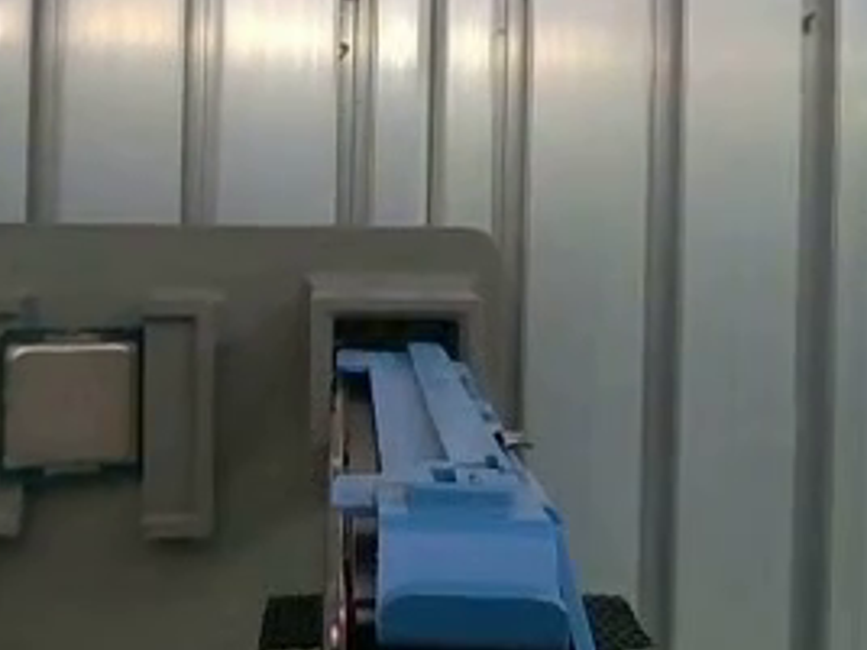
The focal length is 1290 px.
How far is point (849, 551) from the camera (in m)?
0.329
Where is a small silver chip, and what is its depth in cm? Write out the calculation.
Pixel: (72, 389)
Endpoints: (1, 405), (137, 405)
Span in the image = 137 − 1 = 136 px
Real span ≈ 3.2 cm
Depth = focal length × real span / span in the image = 1290 × 3.2 / 136 = 30.4 cm
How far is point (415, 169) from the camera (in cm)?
33.1
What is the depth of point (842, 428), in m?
0.330
